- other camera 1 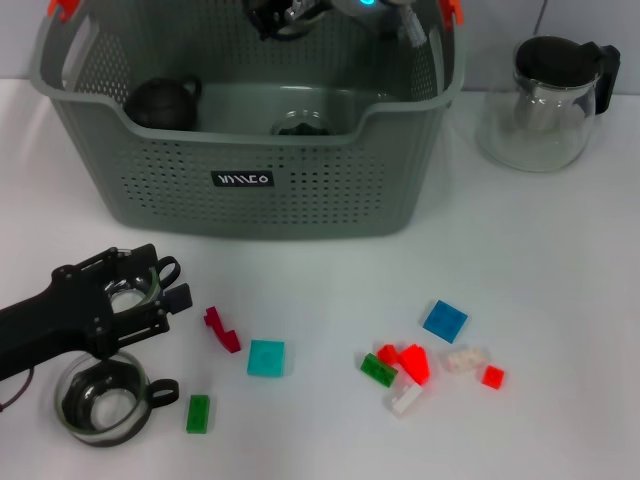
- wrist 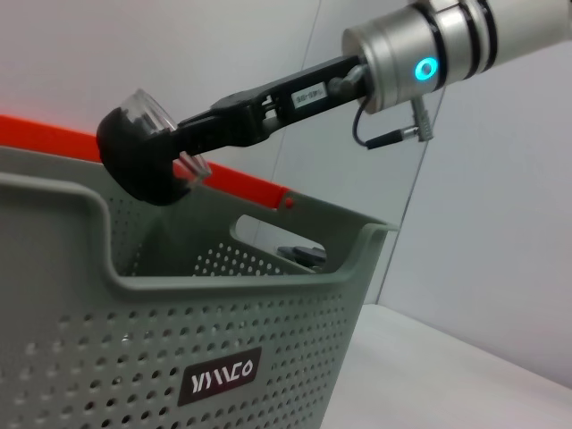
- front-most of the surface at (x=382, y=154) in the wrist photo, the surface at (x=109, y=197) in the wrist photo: the surface at (x=109, y=197) in the wrist photo
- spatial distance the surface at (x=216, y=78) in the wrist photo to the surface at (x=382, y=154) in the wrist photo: 36 cm
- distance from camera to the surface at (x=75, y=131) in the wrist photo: 47 cm
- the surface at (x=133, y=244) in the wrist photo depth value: 53 cm
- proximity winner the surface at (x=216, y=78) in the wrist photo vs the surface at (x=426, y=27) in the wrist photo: the surface at (x=426, y=27) in the wrist photo
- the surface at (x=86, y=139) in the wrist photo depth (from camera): 48 cm
